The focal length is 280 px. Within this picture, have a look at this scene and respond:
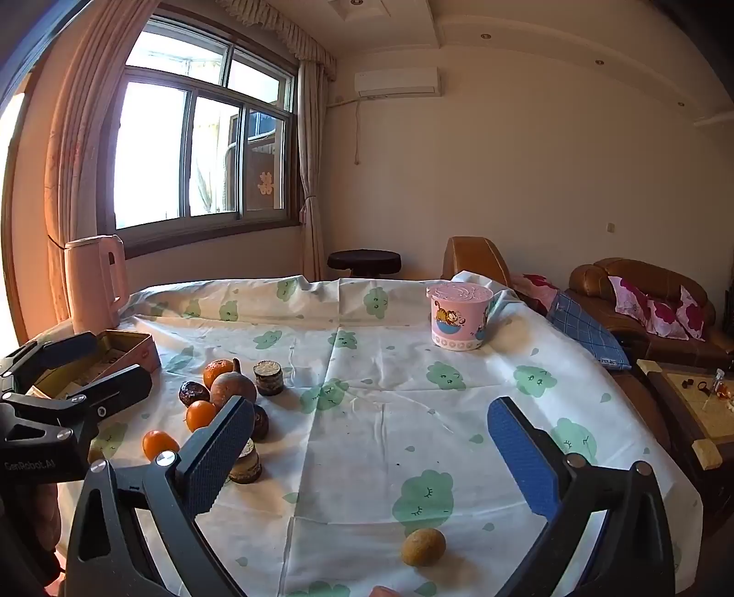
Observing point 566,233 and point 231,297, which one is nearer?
point 231,297

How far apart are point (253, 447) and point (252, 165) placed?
227.0cm

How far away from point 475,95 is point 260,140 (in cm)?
194.4

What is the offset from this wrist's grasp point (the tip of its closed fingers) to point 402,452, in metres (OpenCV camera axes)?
(0.027, 0.083, 0.098)

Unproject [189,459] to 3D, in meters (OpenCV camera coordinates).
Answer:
(-0.054, 0.043, 0.064)

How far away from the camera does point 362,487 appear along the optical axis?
0.190 metres

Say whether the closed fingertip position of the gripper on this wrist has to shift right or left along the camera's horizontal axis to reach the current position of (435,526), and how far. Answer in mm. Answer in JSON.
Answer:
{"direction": "right", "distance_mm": 44}

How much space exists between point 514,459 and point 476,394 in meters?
0.238

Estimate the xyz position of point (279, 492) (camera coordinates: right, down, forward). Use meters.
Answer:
(-0.070, 0.135, 0.178)

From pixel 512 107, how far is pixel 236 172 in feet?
7.845

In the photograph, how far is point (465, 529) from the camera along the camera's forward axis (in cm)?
14.8

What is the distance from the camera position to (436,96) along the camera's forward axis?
1.934m

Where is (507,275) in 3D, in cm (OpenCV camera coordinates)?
(65.5, -19.6, 122.8)

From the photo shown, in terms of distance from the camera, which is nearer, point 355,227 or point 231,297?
point 231,297

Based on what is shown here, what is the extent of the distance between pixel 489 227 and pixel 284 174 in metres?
1.857

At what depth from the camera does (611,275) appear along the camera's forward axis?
1690 mm

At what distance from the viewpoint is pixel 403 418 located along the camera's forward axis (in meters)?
0.270

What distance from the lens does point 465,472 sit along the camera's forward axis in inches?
7.86

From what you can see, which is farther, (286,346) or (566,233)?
(566,233)

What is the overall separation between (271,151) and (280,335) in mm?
2282

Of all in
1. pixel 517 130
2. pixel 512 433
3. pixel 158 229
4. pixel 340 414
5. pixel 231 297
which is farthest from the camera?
pixel 517 130

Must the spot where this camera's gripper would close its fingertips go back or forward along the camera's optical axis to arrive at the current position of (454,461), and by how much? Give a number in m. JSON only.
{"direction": "forward", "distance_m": 0.084}

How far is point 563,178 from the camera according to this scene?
6.057 feet

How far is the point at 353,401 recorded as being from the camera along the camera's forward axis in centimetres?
29.5

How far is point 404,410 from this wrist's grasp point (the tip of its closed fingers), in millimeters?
169

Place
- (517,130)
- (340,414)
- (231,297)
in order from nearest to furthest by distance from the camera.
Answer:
(340,414), (231,297), (517,130)

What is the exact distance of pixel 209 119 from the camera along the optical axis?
1312mm
